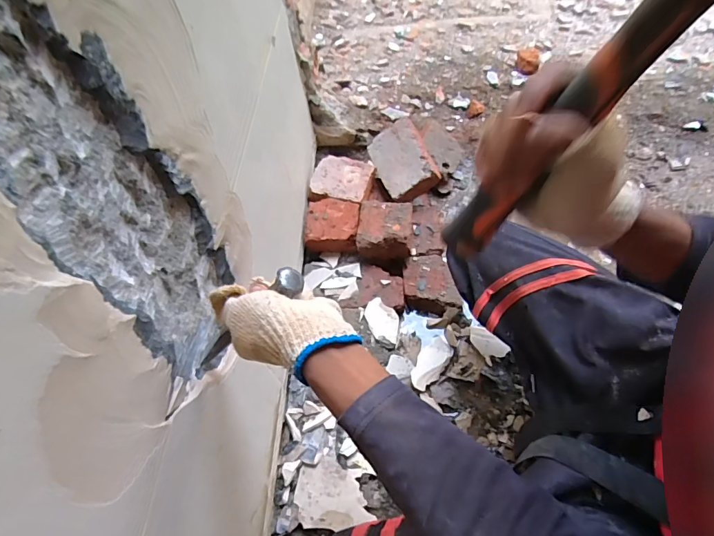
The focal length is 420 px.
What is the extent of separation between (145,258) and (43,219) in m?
0.106

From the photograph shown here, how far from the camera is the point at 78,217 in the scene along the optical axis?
0.295 m

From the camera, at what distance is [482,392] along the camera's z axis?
0.710 m

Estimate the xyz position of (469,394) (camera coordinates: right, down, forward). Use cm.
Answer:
(19.3, 21.4, 71.1)

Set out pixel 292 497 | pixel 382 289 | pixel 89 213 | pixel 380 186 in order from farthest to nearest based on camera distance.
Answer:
pixel 380 186 → pixel 382 289 → pixel 292 497 → pixel 89 213

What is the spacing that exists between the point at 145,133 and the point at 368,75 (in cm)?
90.0

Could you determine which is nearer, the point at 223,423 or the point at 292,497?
the point at 223,423

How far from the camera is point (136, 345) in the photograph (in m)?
0.335

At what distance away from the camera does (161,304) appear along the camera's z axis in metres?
0.396

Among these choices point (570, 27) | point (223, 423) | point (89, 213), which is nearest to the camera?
point (89, 213)

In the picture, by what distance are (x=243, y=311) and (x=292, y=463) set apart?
1.369 feet

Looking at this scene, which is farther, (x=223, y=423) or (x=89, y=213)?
(x=223, y=423)

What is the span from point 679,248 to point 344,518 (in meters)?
0.543

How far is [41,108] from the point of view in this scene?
272 millimetres

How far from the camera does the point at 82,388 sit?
0.903ft

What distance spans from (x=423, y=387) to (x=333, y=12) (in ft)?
3.882

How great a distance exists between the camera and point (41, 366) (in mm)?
245

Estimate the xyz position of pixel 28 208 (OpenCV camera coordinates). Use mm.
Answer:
(-193, -35, 262)

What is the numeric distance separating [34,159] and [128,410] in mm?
178

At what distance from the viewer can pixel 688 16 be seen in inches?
7.65

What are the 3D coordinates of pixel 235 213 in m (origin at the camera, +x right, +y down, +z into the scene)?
(-0.143, -0.065, 0.514)

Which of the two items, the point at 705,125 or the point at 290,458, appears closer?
the point at 290,458

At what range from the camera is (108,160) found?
0.329 metres
